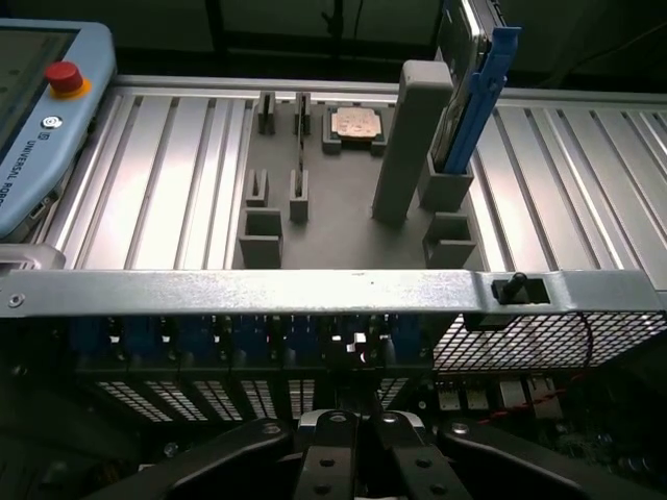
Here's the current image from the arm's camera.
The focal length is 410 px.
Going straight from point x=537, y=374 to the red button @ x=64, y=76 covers 46.9 centimeters.
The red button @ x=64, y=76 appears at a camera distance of 38.3 centimeters.
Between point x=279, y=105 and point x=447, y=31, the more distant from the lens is point x=279, y=105.
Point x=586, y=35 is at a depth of 139.0 centimeters.
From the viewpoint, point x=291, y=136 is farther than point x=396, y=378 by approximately 23.8 centimeters.
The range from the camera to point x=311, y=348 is 16.4 centimeters.
